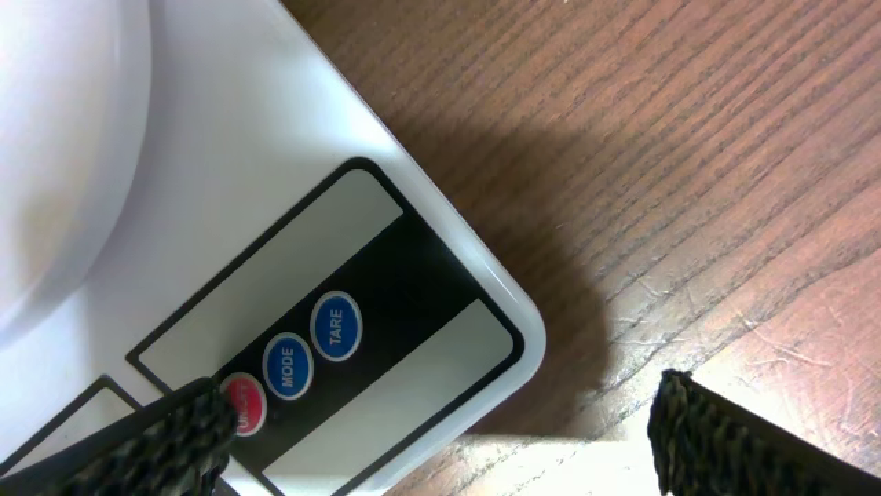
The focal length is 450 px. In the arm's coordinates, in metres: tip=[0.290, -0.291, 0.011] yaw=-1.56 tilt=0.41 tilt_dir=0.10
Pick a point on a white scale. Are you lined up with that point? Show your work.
White scale: at (303, 124)
Where the gripper would land: (440, 402)
Gap right in the image ~ -0.027 m
Gap up in the image ~ 0.057 m
Image right, in the arm's axes = (cos(yaw), sin(yaw)) = (cos(-1.56), sin(-1.56)) = (0.011, -1.000)
Image up, in the arm's axes = (-sin(yaw), cos(yaw)) = (1.000, 0.011)
Move = gap right * image right + gap up * image up = -0.027 * (0.011, -1.000) + 0.057 * (1.000, 0.011) = (0.057, 0.028) m
Target = tip + move = (0.290, -0.291) + (0.057, 0.028) = (0.347, -0.263) m
Distance to move = sqrt(0.057**2 + 0.028**2) = 0.064 m
Lined up (within 0.02 m)? 0.064 >= 0.02, so no
